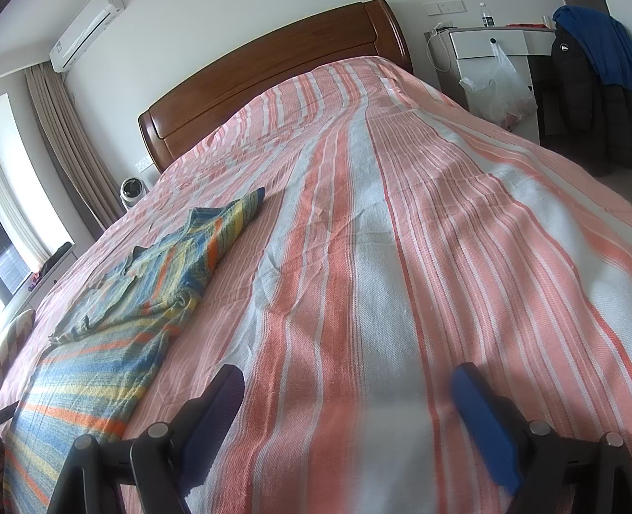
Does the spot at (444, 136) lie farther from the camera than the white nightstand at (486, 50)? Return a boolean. false
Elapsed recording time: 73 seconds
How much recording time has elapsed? 73 seconds
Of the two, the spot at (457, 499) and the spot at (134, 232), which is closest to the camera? the spot at (457, 499)
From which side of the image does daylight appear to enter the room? Left
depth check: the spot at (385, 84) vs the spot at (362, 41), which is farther the spot at (362, 41)
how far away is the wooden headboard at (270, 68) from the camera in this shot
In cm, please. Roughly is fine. 144 cm
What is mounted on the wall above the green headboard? The headboard is brown rather than green, and the wall directly above it appears bare.
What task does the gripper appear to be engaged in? Apparently handling or arranging fabric
